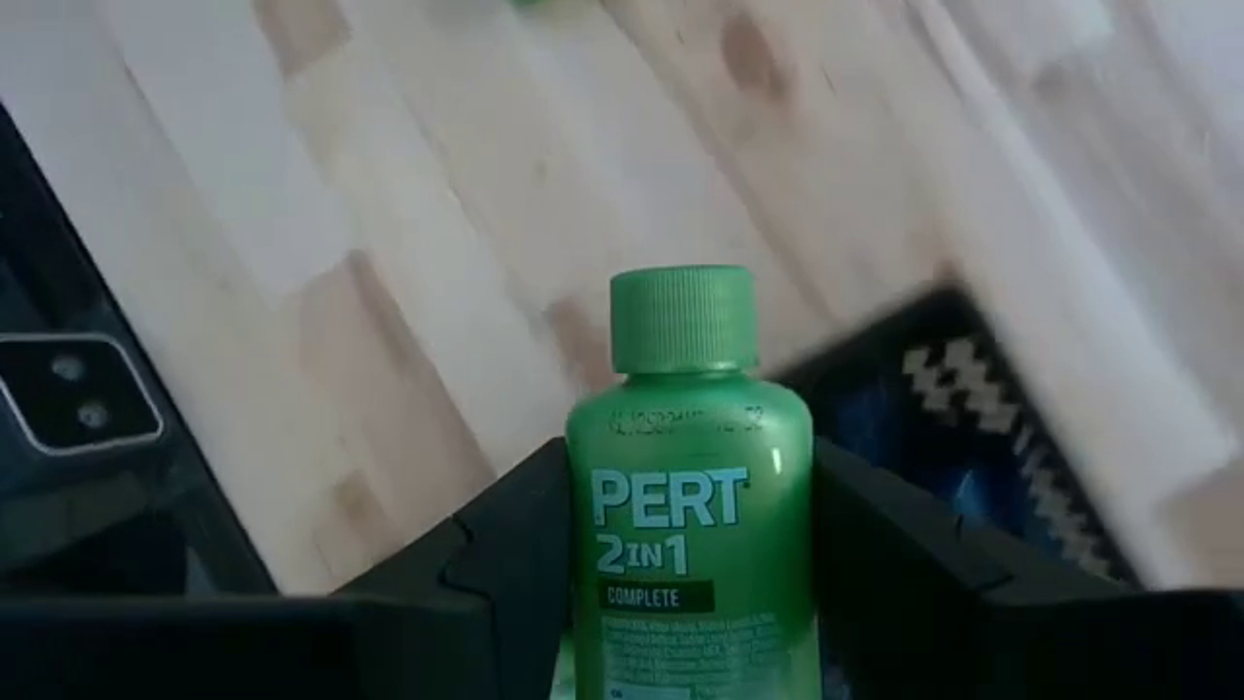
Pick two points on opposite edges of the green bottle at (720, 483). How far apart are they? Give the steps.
Actual size ≈ 3.3 cm
Edge pixels: (574, 488), (809, 481)
Size in the image = √((809 - 574)² + (488 - 481)²) = 235 px
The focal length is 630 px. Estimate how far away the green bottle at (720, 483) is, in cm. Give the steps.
Depth = focal length × actual size / size in the image = 630 × 3.3 / 235 = 8.8 cm
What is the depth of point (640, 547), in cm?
8.4
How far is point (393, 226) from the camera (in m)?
0.232
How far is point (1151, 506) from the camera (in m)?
0.207
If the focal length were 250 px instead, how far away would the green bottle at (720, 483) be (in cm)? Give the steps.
Depth = focal length × actual size / size in the image = 250 × 3.3 / 235 = 3.5 cm
